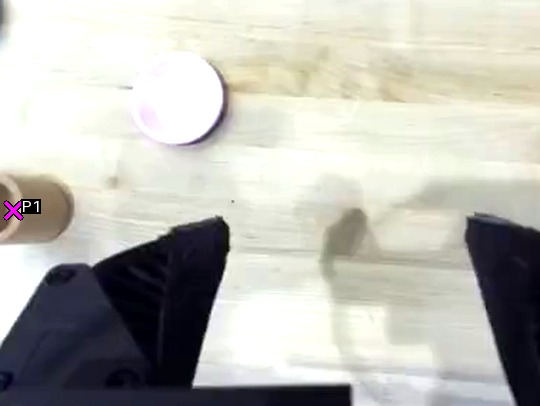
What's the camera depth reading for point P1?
44.3 cm

